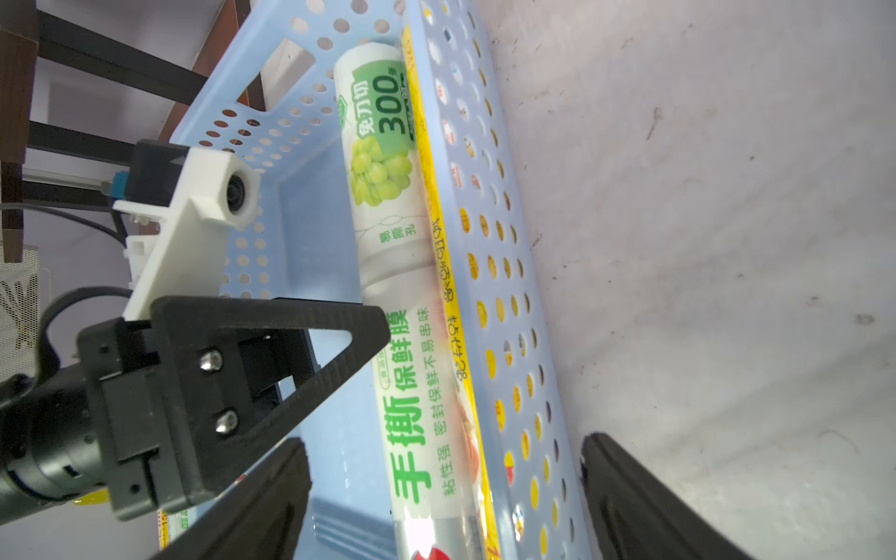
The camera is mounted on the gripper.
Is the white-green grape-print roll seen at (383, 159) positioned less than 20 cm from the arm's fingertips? Yes
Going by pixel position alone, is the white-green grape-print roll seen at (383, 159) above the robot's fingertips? Yes
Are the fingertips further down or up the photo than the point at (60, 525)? Up
